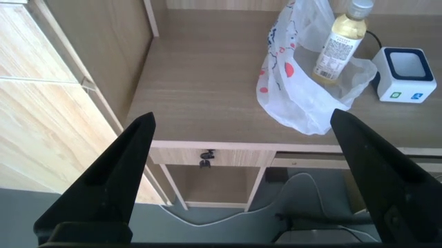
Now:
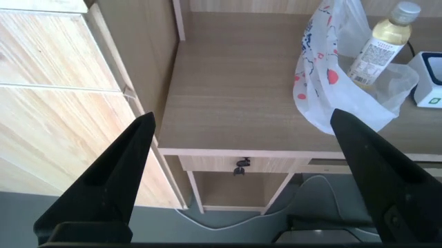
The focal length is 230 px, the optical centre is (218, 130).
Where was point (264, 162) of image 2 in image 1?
[231, 155]
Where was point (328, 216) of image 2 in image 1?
[311, 213]
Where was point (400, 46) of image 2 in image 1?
[358, 40]
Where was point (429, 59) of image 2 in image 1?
[391, 54]
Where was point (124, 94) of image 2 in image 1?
[83, 86]
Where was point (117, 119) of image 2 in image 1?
[82, 111]
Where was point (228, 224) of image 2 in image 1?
[212, 221]
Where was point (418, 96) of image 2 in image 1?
[380, 91]
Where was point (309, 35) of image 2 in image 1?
[274, 30]
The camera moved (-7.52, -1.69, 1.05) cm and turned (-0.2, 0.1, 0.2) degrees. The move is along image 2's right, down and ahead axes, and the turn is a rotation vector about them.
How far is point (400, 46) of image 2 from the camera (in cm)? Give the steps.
Same point in image 1: (358, 40)
Lens distortion: too large to triangulate
Depth by eye ≈ 42.5 cm
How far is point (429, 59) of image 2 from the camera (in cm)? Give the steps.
Same point in image 1: (391, 54)
Lens distortion: too large to triangulate
Depth by eye ≈ 48.6 cm
